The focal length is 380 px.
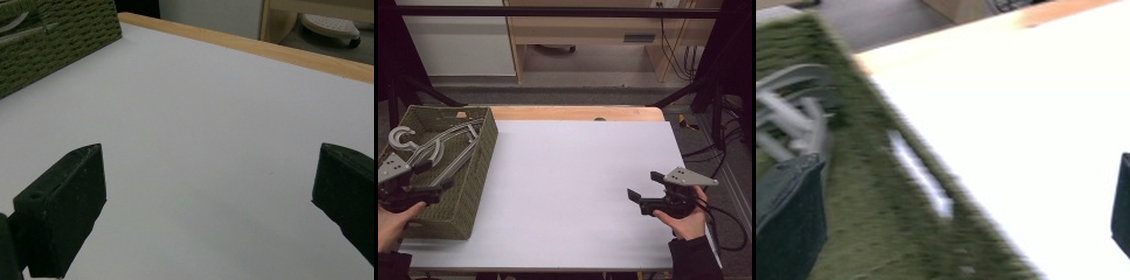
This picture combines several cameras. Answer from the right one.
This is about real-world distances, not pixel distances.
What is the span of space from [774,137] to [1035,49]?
14.06 inches

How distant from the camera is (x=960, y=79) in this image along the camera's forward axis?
1.511 feet

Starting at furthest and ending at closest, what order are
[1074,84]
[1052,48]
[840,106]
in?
[1052,48] > [1074,84] > [840,106]

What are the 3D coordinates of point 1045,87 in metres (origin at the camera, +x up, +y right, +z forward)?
(0.062, 0.121, 0.453)

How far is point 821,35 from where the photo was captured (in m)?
0.318

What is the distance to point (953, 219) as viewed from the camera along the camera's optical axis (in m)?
0.186

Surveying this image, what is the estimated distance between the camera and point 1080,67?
49.3 centimetres

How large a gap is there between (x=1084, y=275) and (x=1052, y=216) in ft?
0.176

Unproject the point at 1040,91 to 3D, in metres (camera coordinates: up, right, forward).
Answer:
(0.057, 0.114, 0.447)

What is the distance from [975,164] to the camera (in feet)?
1.155

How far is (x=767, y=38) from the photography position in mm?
310

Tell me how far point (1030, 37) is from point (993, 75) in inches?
4.86

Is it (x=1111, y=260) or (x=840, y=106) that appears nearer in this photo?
(x=1111, y=260)

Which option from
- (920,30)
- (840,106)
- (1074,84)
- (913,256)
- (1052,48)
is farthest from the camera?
(920,30)

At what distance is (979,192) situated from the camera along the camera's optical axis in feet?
1.071

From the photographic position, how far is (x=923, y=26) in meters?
1.878

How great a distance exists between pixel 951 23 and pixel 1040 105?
1584mm

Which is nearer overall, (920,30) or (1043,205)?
(1043,205)

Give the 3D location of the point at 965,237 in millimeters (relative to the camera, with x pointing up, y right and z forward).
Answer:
(-47, 11, 179)

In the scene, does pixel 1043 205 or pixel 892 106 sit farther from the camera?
pixel 1043 205

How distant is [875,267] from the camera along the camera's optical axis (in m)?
0.265

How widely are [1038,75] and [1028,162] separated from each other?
15.9 cm

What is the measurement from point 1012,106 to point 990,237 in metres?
0.282
